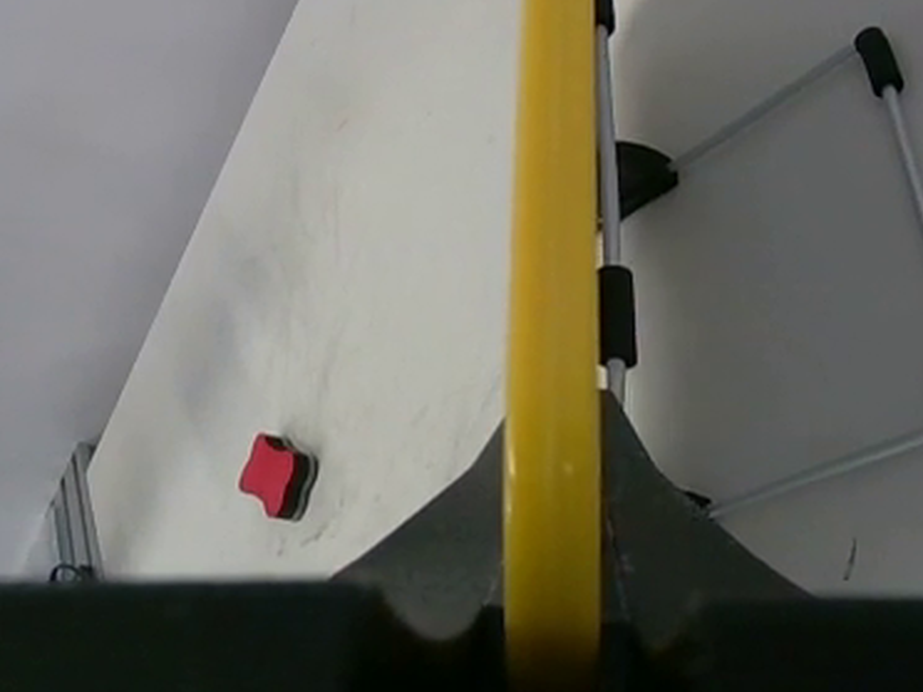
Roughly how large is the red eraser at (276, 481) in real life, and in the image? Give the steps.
Real span ≈ 4.2 cm
Endpoints: (266, 512), (289, 447)
Span in the image = sqrt((289 - 266)^2 + (512 - 447)^2) = 69 px
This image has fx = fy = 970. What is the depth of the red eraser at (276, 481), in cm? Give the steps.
Depth = focal length * real span / span in the image = 970 * 4.2 / 69 = 59.0 cm
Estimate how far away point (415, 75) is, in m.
0.66
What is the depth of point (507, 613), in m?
0.07
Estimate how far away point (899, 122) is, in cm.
32.2
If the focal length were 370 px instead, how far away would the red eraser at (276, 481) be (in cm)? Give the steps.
Depth = focal length * real span / span in the image = 370 * 4.2 / 69 = 22.5 cm
